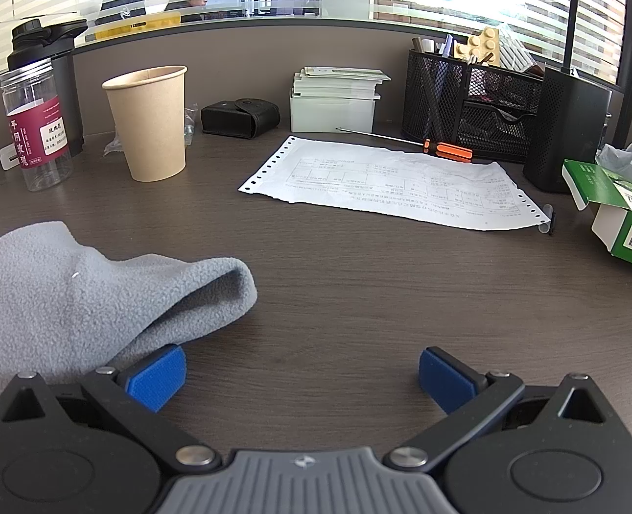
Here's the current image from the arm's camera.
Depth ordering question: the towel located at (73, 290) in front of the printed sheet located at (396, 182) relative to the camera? Yes
